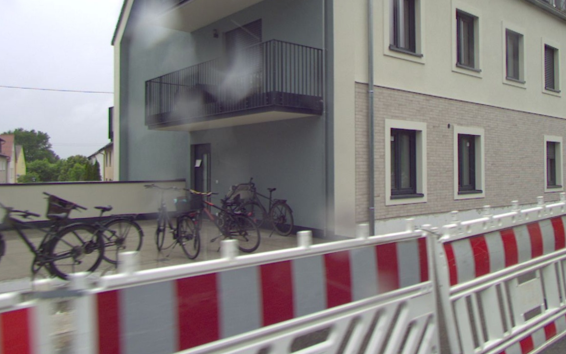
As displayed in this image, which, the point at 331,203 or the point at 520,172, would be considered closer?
the point at 331,203

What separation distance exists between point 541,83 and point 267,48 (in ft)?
27.2

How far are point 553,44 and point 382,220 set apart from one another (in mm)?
9680

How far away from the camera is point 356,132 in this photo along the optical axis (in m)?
8.99

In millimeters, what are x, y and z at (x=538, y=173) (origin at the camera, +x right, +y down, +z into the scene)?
(7313, -113, 13950)

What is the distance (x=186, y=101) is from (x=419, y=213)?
19.8 feet

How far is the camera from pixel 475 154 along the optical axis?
12048mm

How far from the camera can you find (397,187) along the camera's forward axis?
1005cm

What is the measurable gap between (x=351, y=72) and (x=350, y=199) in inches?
90.0

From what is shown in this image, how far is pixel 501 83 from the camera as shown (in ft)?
41.2

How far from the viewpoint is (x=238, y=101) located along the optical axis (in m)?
10.2

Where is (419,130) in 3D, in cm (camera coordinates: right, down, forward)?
(293, -96, 1041)

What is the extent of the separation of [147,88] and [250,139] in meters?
3.65

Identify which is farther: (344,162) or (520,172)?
(520,172)

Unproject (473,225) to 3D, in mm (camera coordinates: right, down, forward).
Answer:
(4511, 1110, 11622)

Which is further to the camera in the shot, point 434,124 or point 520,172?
point 520,172

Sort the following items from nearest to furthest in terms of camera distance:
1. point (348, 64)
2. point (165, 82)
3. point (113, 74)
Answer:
1. point (348, 64)
2. point (165, 82)
3. point (113, 74)

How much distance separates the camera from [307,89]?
1053 centimetres

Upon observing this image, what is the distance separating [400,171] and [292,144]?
245 cm

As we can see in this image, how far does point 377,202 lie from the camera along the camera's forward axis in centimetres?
936

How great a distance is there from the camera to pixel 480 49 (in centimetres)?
1196

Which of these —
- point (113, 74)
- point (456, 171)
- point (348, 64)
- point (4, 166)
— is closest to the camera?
point (348, 64)

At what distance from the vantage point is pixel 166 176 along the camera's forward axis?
15.7 m
